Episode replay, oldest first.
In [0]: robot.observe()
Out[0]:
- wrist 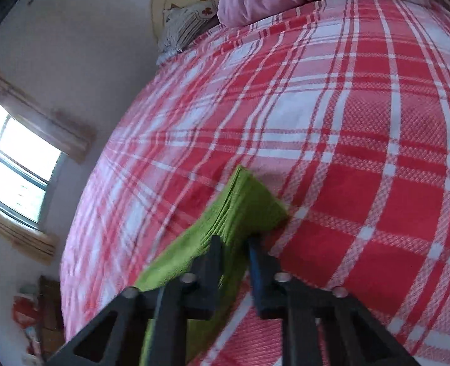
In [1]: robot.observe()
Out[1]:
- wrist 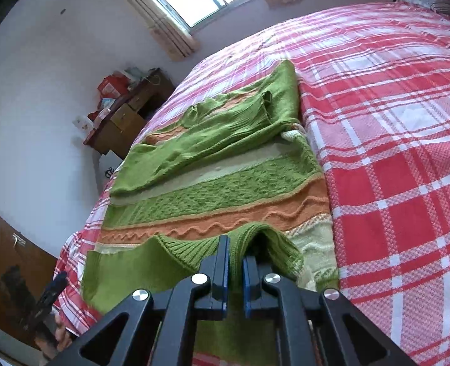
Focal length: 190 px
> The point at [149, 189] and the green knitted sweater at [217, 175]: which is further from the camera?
point at [149, 189]
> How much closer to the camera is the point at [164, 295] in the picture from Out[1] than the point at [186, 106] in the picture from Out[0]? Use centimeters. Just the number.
23
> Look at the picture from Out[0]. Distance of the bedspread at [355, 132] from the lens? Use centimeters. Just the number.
11
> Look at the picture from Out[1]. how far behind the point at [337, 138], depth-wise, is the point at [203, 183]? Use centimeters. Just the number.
7
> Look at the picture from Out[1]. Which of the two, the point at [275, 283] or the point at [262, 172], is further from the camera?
point at [262, 172]
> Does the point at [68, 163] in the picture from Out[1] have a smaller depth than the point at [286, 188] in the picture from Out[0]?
nope
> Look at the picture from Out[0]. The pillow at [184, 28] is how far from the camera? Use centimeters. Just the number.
61
